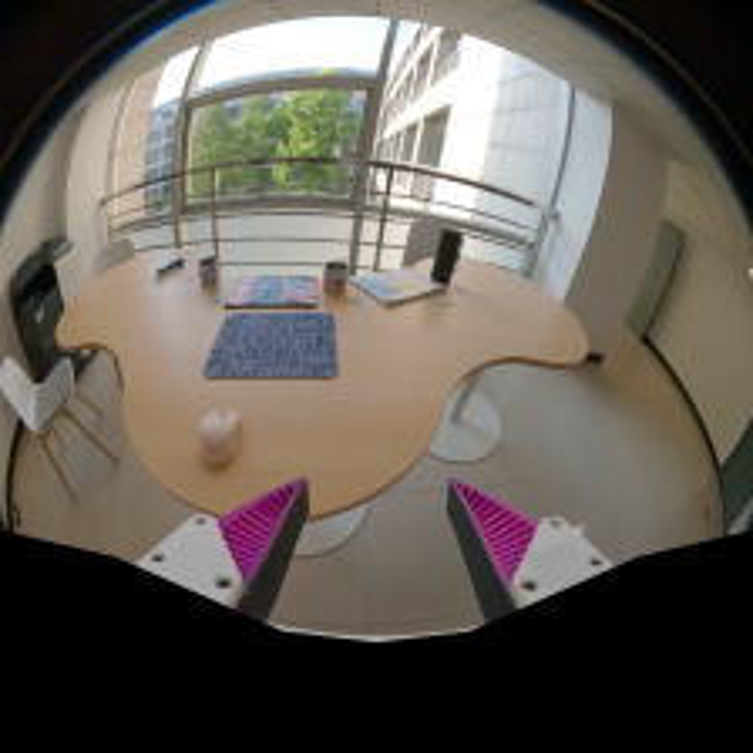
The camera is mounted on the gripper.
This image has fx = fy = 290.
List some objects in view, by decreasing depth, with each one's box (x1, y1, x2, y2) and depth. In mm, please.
1. white chair: [403, 219, 444, 266], 1656 mm
2. black cylindrical speaker: [430, 229, 464, 282], 978 mm
3. colorful book: [350, 269, 444, 306], 944 mm
4. colorful book: [225, 276, 319, 309], 831 mm
5. dark mug: [198, 255, 219, 289], 808 mm
6. blue patterned mouse pad: [205, 313, 336, 380], 648 mm
7. white computer mouse: [198, 410, 242, 464], 424 mm

